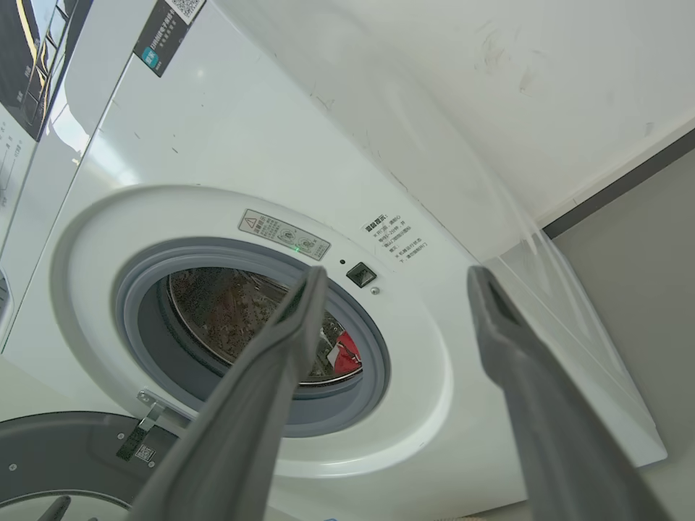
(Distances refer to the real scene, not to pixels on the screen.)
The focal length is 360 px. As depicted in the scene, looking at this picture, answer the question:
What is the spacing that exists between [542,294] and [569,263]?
1.613ft

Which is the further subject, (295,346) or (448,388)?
(448,388)

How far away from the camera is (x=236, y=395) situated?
7.2 centimetres

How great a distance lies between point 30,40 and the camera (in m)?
0.279

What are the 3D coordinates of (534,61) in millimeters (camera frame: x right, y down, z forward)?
(387, -416, 689)

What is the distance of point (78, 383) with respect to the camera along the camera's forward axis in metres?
0.542

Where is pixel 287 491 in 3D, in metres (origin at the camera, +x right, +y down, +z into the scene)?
(-0.102, 0.396, 0.623)

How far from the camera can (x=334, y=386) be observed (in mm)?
587

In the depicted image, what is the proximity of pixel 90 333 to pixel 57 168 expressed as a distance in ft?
0.834

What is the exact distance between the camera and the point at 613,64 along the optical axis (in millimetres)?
650

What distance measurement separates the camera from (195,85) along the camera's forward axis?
0.861 feet

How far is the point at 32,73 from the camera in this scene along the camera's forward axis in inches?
11.54

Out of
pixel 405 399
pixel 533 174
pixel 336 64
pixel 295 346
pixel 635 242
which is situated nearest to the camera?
pixel 295 346

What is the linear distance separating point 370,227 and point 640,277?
0.637 m

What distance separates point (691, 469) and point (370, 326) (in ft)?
1.484

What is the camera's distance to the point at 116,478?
50.0 cm

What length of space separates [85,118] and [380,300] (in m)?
0.293

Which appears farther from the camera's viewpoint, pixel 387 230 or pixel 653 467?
pixel 653 467

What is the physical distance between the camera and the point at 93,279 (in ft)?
1.426

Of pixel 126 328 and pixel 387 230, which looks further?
pixel 126 328

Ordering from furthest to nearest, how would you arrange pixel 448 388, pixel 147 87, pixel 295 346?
pixel 448 388
pixel 147 87
pixel 295 346

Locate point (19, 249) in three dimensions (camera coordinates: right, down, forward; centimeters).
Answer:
(-34.9, -1.2, 41.0)

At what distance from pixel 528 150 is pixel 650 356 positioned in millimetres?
503
